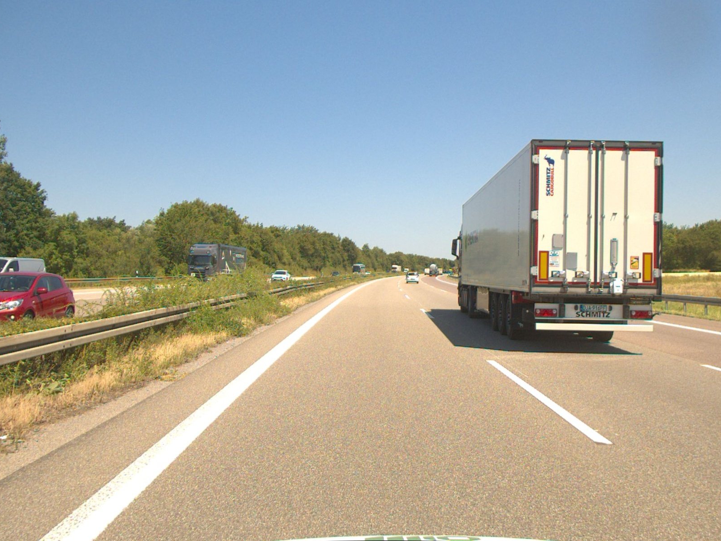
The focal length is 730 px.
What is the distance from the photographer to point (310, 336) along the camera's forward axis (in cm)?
1710

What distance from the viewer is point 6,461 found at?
5.95 meters

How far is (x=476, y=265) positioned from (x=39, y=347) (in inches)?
638

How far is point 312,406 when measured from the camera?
825 cm

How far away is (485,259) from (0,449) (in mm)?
16743

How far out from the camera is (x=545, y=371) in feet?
37.5

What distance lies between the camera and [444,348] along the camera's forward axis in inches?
569

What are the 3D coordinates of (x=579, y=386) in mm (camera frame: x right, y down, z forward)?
(2988, 1504, 9844)

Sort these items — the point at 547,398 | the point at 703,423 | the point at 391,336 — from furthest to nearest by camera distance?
the point at 391,336 → the point at 547,398 → the point at 703,423

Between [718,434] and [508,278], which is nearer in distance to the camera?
[718,434]

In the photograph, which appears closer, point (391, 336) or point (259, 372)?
point (259, 372)

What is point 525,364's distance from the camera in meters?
12.2

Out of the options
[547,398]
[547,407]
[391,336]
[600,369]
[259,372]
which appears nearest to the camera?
[547,407]

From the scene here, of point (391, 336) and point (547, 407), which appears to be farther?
point (391, 336)

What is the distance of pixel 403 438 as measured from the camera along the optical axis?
665cm

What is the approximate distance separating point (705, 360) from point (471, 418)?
757 centimetres

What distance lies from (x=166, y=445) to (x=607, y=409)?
4.85 metres

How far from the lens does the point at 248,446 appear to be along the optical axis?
21.0ft

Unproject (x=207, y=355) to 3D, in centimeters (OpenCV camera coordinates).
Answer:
(-279, 148, 1338)

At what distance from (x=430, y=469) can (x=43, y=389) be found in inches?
201

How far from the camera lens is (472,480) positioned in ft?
17.4

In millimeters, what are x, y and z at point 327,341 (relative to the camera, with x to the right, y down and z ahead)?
(-705, 1471, 15748)

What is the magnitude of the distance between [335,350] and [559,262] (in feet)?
14.9
